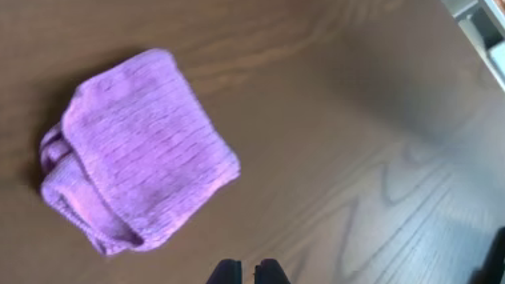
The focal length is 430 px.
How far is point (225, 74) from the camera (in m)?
0.457
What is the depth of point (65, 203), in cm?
28.4
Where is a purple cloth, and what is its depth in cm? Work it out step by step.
Location: (139, 160)
Edge pixels: (64, 215), (195, 97)
Size in the image = √((195 − 64)² + (215 − 97)²) = 176 px
True size ≈ 13.2 cm
Distance = focal length × true size ÷ size in the image = 430 × 13.2 ÷ 176 = 32.2 cm
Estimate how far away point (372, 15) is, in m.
0.707
